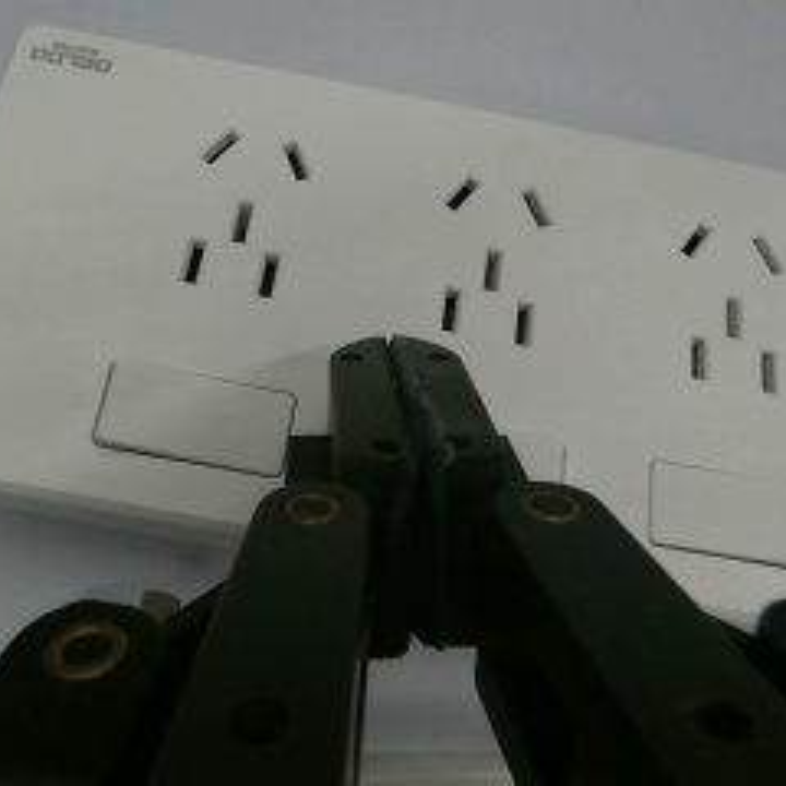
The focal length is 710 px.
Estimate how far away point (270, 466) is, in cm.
11.0
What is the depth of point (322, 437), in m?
0.092
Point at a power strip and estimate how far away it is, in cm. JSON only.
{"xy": [738, 332], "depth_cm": 12.5}
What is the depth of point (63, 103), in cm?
12.8
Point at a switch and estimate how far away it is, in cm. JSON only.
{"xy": [185, 417], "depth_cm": 11.1}
